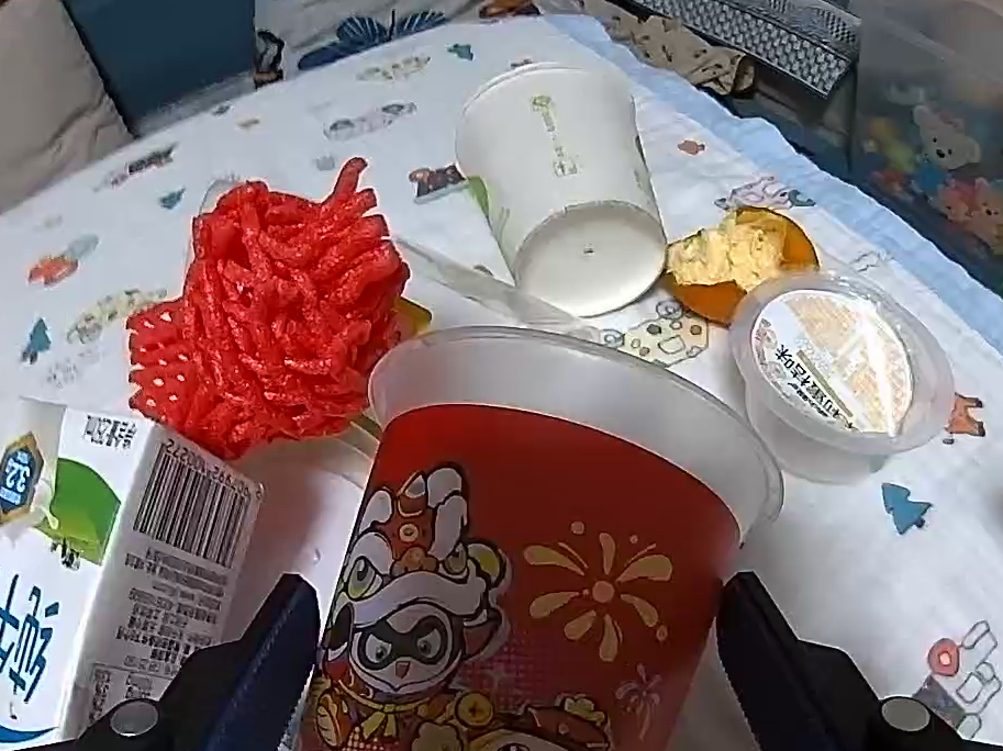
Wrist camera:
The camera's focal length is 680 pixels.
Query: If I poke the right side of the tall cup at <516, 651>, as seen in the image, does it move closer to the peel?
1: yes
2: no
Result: 2: no
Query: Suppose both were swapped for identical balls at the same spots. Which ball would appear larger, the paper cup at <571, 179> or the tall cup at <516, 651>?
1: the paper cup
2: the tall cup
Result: 2: the tall cup
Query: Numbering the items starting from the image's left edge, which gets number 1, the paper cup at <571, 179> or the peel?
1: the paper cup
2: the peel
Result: 1: the paper cup
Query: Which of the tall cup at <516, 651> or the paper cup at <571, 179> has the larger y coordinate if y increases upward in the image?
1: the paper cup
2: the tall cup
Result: 1: the paper cup
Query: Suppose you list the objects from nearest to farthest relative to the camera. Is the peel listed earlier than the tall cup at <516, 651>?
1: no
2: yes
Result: 1: no
